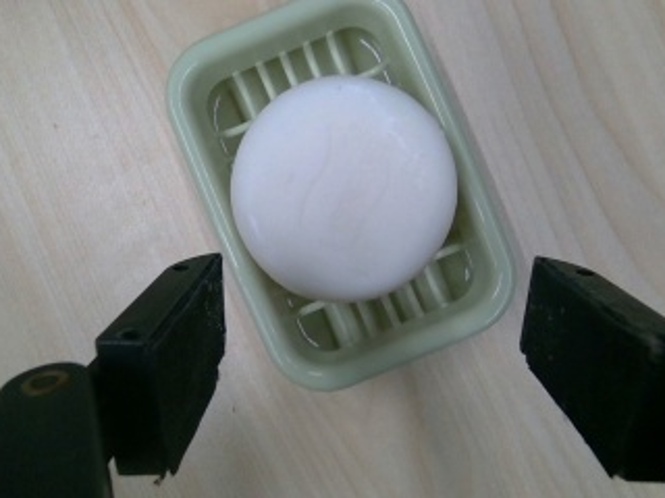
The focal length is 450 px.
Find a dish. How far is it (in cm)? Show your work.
Location: (487, 250)
Endpoints: (219, 237), (467, 132)
Size in pixels = √((467 − 219)² + (237 − 132)²) = 269 px
True size ≈ 8.6 cm
Distance from the camera = focal length × true size ÷ size in pixels = 450 × 8.6 ÷ 269 = 14.4 cm
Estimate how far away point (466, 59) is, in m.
0.175
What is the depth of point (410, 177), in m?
0.124
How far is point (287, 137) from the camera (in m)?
0.124
